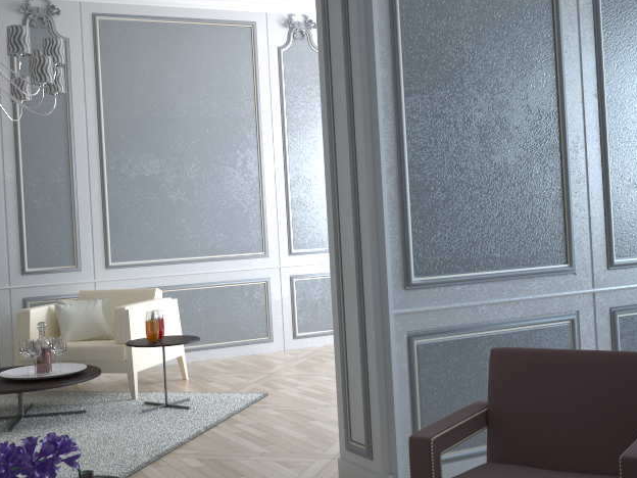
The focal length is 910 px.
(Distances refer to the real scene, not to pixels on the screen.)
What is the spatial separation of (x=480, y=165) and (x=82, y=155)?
372 cm

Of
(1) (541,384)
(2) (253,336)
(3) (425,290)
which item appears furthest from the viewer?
(2) (253,336)

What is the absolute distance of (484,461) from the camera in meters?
3.48

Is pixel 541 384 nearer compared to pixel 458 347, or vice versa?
pixel 541 384

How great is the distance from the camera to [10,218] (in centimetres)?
615

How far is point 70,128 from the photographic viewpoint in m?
6.33

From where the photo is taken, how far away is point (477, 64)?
3.48 meters

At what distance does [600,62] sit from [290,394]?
2615 mm

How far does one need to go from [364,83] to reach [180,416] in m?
2.34

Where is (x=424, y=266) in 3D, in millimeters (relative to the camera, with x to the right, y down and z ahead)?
(389, 99, 3359)

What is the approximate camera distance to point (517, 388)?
2500 millimetres

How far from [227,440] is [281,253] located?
299 cm

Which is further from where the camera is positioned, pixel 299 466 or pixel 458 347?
pixel 299 466

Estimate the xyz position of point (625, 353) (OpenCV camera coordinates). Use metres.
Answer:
(0.79, 0.30, 2.37)

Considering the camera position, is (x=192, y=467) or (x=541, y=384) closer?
(x=541, y=384)

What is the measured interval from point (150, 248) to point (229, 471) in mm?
3142

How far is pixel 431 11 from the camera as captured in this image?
11.1ft

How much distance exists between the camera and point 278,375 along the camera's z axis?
19.7 ft

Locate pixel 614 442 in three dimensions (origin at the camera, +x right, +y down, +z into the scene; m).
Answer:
(0.75, 0.52, 2.35)

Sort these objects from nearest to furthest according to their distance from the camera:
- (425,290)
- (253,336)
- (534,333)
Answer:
(425,290), (534,333), (253,336)

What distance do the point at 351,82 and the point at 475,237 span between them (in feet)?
2.49

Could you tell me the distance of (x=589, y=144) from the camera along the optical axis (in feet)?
12.3

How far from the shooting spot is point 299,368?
20.5 feet
